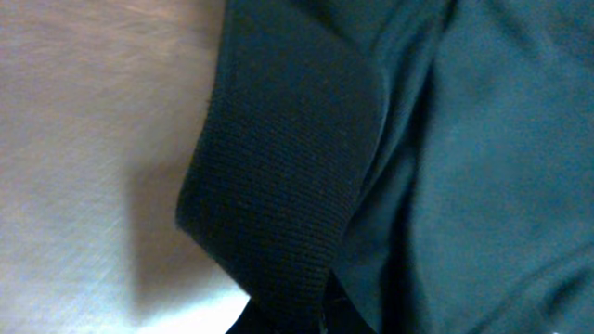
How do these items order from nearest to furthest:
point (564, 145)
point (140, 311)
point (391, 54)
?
point (140, 311) → point (391, 54) → point (564, 145)

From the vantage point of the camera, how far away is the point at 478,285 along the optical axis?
14.8 cm

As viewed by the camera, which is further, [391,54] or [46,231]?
[391,54]

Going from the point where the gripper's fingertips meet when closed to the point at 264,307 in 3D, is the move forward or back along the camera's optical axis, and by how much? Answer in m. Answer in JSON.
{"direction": "back", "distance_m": 0.030}

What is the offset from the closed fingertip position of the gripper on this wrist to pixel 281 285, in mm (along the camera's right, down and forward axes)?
(-4, -3, -16)

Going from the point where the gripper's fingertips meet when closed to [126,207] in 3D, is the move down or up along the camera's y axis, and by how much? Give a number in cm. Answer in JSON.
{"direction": "up", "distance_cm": 2.0}

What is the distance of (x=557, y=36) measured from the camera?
161 mm

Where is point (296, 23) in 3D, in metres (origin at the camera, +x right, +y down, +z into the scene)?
(-0.001, -0.055, 0.115)

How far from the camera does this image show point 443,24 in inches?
5.60

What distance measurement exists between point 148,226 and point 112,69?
5.4 cm

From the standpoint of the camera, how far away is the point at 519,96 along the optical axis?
0.518ft

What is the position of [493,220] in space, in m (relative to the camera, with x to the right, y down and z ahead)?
(0.098, 0.027, 0.151)

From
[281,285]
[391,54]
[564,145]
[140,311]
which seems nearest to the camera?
[281,285]

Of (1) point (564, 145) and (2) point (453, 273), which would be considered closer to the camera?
(2) point (453, 273)

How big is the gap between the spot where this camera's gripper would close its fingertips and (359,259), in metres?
0.04

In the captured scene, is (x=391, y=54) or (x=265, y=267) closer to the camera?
(x=265, y=267)

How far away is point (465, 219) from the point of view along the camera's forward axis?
0.14 meters

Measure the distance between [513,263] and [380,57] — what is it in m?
0.13

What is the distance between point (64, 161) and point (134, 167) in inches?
0.79

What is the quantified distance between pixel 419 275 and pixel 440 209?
31mm

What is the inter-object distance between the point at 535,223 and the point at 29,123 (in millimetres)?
226

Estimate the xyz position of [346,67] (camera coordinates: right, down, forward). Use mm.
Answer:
(19, -40, 119)

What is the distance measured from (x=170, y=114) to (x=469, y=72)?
0.453 feet

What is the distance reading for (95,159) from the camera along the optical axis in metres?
0.10

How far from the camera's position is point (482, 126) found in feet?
0.49

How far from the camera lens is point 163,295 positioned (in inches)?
4.09

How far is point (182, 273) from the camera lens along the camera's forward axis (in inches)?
4.17
